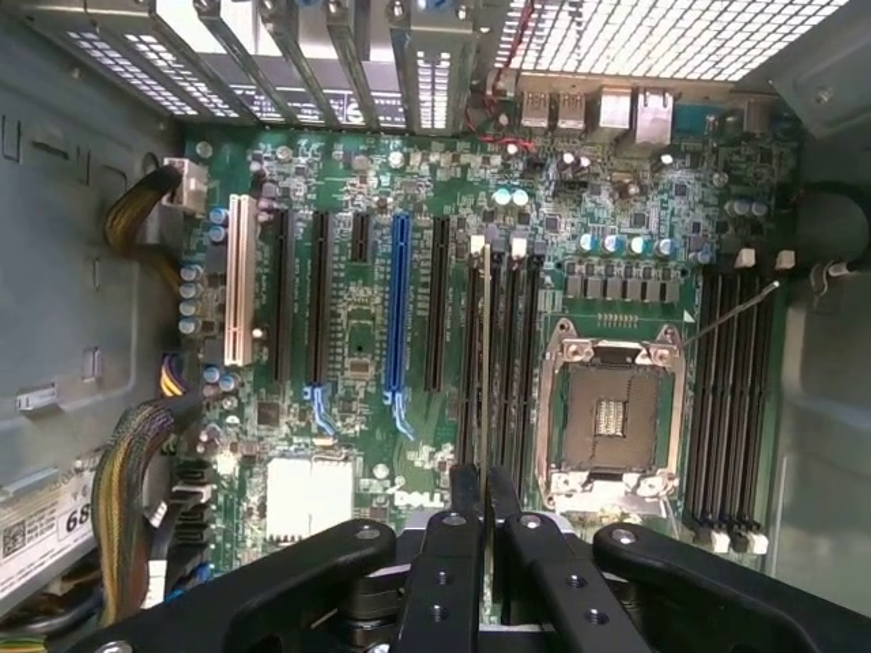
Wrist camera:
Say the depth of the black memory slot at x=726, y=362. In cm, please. 28.2
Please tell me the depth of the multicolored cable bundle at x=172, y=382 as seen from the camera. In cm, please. 24.7
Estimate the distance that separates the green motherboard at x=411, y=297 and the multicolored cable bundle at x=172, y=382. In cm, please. 12.2
